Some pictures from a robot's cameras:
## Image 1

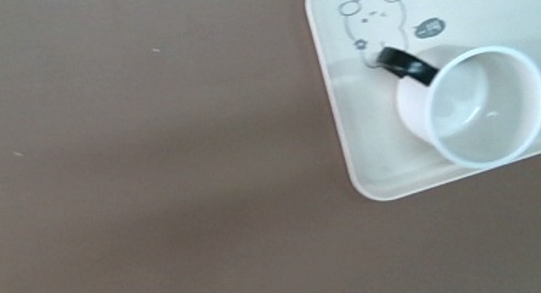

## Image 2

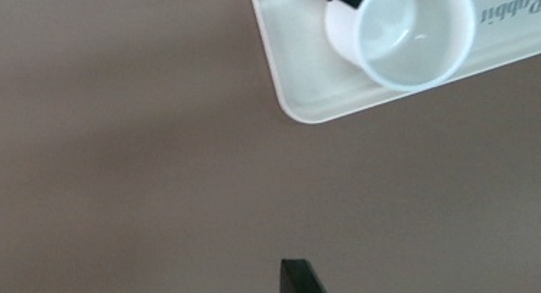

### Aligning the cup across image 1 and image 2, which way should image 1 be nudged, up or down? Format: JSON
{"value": "up"}

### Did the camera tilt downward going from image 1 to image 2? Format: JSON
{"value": "yes"}

